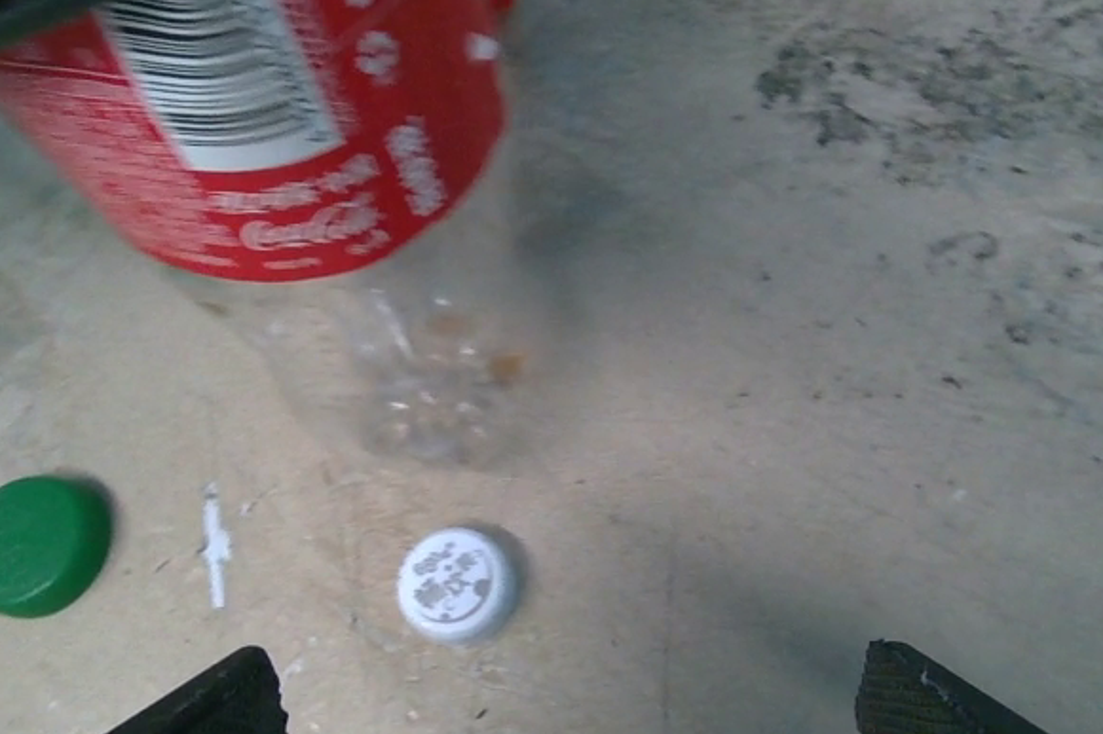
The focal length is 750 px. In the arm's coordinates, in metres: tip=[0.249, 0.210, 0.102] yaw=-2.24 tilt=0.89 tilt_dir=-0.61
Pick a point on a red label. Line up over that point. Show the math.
Red label: at (268, 131)
Spot straight below the gripper: (602, 718)
Gap right in the picture ~ -0.033 m
Gap up in the picture ~ 0.061 m
Picture right, in the arm's axes = (cos(yaw), sin(yaw)) = (cos(-2.24), sin(-2.24)) = (-0.620, -0.784)
Picture up, in the arm's axes = (-sin(yaw), cos(yaw)) = (0.784, -0.620)
Move = gap right * picture right + gap up * picture up = -0.033 * (-0.620, -0.784) + 0.061 * (0.784, -0.620) = (0.068, -0.012) m
Target = tip + move = (0.249, 0.210) + (0.068, -0.012) = (0.317, 0.198) m
Distance to move = sqrt(0.068**2 + (-0.012)**2) = 0.069 m
Lined up already (within 0.02 m)? 0.069 >= 0.02, so no
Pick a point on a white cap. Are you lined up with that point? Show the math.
White cap: at (458, 587)
Spot straight below the gripper: (602, 718)
Gap right in the picture ~ -0.035 m
Gap up in the picture ~ 0.032 m
Picture right, in the arm's axes = (cos(yaw), sin(yaw)) = (cos(-2.24), sin(-2.24)) = (-0.620, -0.784)
Picture up, in the arm's axes = (-sin(yaw), cos(yaw)) = (0.784, -0.620)
Move = gap right * picture right + gap up * picture up = -0.035 * (-0.620, -0.784) + 0.032 * (0.784, -0.620) = (0.047, 0.008) m
Target = tip + move = (0.249, 0.210) + (0.047, 0.008) = (0.296, 0.218) m
Distance to move = sqrt(0.047**2 + 0.008**2) = 0.048 m
Lined up (within 0.02 m)? 0.048 >= 0.02, so no
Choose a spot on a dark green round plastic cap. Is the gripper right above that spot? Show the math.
Dark green round plastic cap: at (33, 545)
Spot straight below the gripper: (602, 718)
Gap right in the picture ~ -0.158 m
Gap up in the picture ~ 0.046 m
Picture right, in the arm's axes = (cos(yaw), sin(yaw)) = (cos(-2.24), sin(-2.24)) = (-0.620, -0.784)
Picture up, in the arm's axes = (-sin(yaw), cos(yaw)) = (0.784, -0.620)
Move = gap right * picture right + gap up * picture up = -0.158 * (-0.620, -0.784) + 0.046 * (0.784, -0.620) = (0.134, 0.095) m
Target = tip + move = (0.249, 0.210) + (0.134, 0.095) = (0.383, 0.305) m
Distance to move = sqrt(0.134**2 + 0.095**2) = 0.164 m
Lined up (within 0.02 m)? 0.164 >= 0.02, so no
